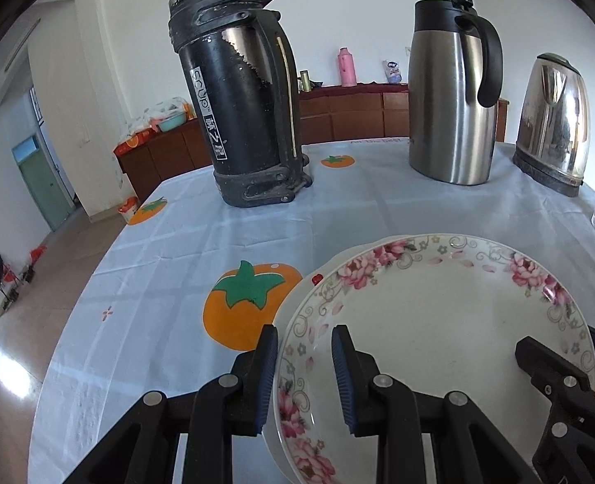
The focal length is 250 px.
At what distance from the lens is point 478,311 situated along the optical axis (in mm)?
126

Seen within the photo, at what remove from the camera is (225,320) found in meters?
0.186

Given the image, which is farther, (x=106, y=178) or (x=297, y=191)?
(x=106, y=178)

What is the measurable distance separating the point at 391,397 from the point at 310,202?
0.256m

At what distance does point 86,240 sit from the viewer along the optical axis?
2478mm

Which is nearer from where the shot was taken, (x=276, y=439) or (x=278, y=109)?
(x=276, y=439)

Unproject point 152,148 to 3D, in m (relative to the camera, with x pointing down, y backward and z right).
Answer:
(-0.866, -1.897, -1.292)

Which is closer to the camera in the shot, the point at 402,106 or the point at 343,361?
the point at 343,361

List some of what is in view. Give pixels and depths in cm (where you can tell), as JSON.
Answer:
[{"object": "floral plate", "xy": [436, 334], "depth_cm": 12.7}, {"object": "black flask", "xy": [234, 95], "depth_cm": 23.3}, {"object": "tablecloth", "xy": [168, 247], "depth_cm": 28.7}, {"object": "kettle", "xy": [555, 123]}, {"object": "steel carafe", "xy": [452, 95], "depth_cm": 22.6}]

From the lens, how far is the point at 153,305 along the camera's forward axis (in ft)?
0.701

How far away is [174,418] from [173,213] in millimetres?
355

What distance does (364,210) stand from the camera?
26.7 centimetres

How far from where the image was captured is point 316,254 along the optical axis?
22.7 centimetres

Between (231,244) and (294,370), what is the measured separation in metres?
0.178

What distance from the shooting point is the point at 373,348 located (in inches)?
5.12

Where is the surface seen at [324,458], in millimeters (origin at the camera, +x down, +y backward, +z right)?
(91, -78, 11)

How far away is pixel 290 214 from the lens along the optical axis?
0.285m

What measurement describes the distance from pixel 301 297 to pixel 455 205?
22.3 centimetres
